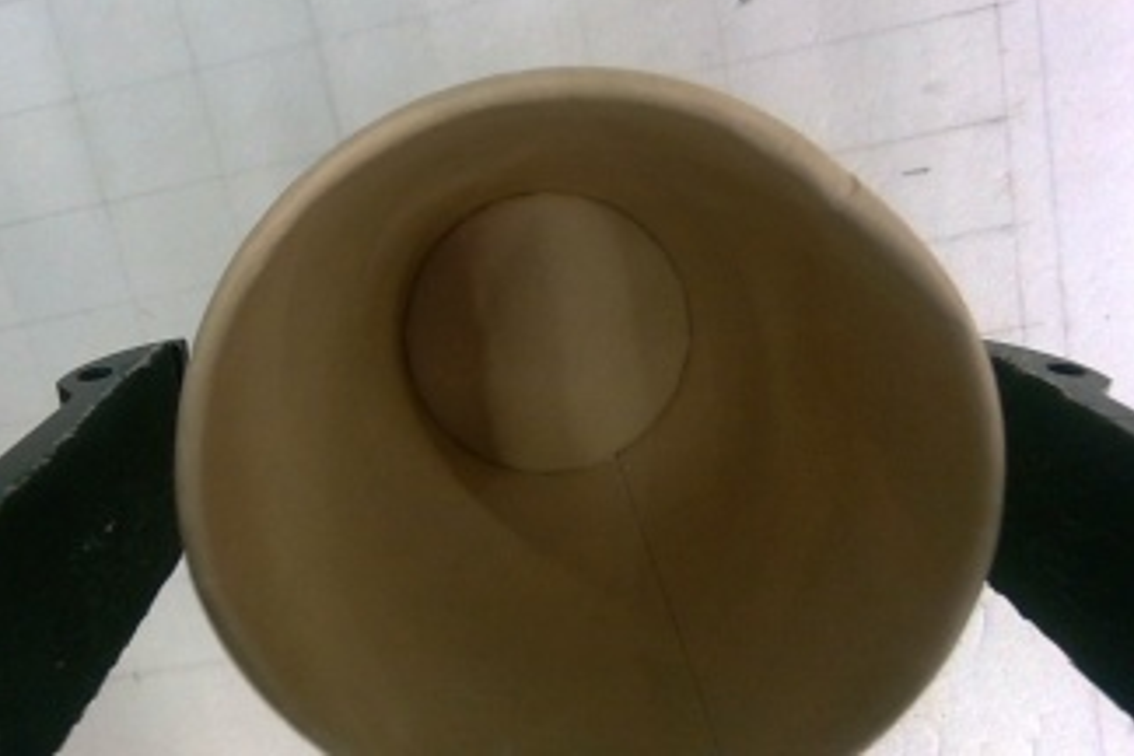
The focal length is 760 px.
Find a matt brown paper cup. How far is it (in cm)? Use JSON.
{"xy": [579, 442], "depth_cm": 14.6}
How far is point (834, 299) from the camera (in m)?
0.081
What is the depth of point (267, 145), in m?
0.142
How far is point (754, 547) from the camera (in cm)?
9.7
